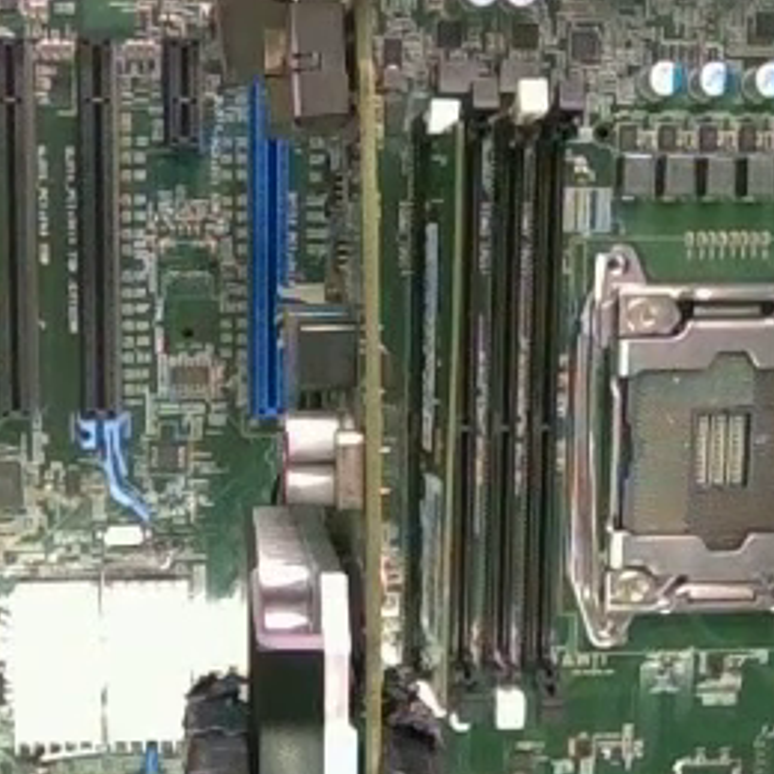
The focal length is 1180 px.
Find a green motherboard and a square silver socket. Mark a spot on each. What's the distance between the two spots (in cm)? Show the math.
Green motherboard: at (108, 662), depth ≈ 29.5 cm
Square silver socket: at (721, 445), depth ≈ 29.7 cm
Offset in the image plane ≈ 16.5 cm
Depth offset = 29.7 - 29.5 = 0.2 cm
Total distance = √(offset in the image plane² + depth offset²) = √(16.5² + 0.2²) = 16.5 cm
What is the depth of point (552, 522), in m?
0.30
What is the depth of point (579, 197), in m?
0.29
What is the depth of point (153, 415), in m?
0.29
